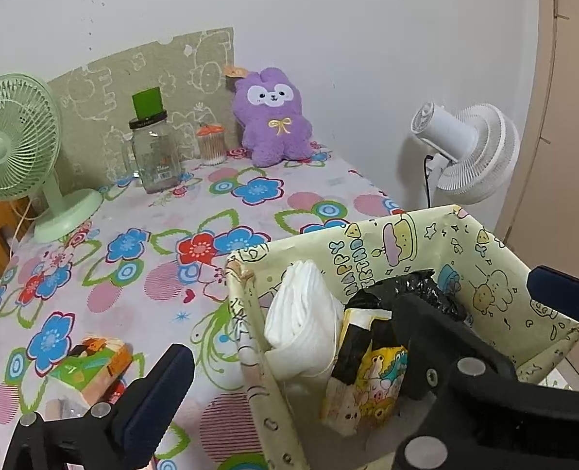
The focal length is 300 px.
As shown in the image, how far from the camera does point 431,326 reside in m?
0.08

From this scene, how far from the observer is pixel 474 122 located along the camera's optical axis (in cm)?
61.5

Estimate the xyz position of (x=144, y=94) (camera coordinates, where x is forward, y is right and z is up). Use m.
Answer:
(0.421, -0.244, 0.239)

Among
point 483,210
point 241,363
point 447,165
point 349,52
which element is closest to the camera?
point 241,363

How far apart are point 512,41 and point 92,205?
1.29m

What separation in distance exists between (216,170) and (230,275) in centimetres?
42.4

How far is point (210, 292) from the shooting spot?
0.984ft

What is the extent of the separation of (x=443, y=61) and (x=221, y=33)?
596 millimetres

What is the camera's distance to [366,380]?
0.481 feet

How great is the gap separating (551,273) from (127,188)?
65.5cm

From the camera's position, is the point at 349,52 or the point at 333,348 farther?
the point at 349,52

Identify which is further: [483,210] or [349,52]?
[483,210]

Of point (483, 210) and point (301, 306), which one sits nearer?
point (301, 306)

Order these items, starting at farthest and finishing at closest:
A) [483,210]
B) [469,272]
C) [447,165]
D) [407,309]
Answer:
[483,210]
[447,165]
[469,272]
[407,309]

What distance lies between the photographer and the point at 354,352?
0.15m

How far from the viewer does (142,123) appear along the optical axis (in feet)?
1.43

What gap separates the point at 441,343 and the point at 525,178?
1225 millimetres

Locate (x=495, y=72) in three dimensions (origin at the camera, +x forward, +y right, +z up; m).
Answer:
(0.714, 0.663, 0.569)

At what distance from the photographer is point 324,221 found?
15.27 inches

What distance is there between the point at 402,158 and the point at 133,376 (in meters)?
0.84

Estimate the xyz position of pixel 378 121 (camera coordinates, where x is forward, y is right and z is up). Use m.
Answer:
(0.730, 0.230, 0.307)

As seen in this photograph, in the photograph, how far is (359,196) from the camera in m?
0.43

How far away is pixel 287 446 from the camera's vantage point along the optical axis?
0.318 ft
